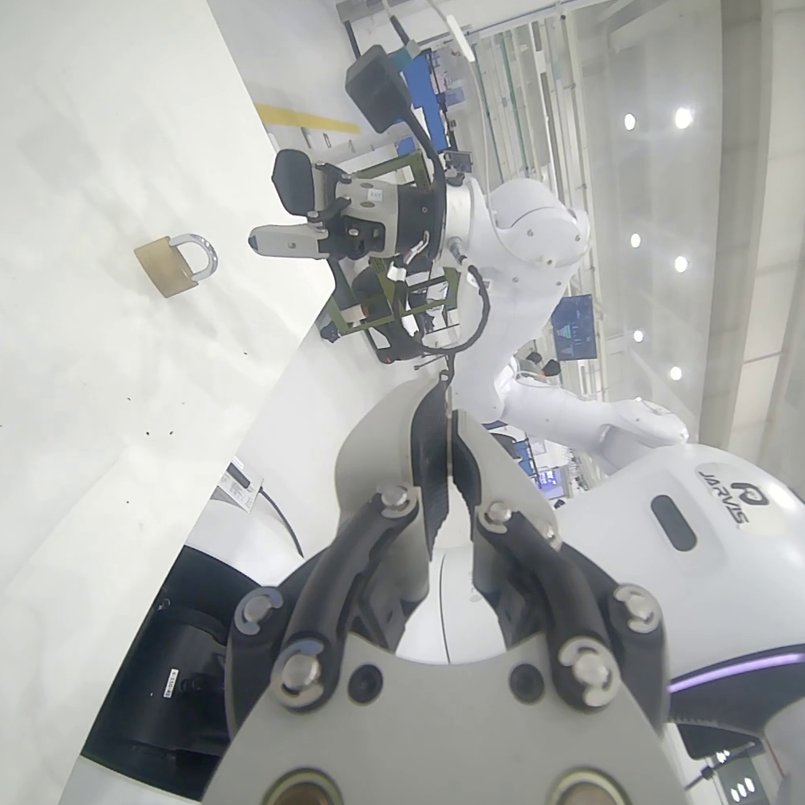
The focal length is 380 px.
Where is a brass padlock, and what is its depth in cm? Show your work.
Pixel: (167, 267)
Edges: (168, 237), (190, 288)
Apparent span = √((190 − 168)² + (288 − 237)²) = 56 px
Physical span ≈ 4.6 cm
Distance from the camera = focal length × physical span / apparent span = 380 × 4.6 / 56 = 31.2 cm
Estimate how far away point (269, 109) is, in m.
2.10
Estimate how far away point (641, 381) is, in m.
5.47
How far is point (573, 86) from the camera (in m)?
4.33
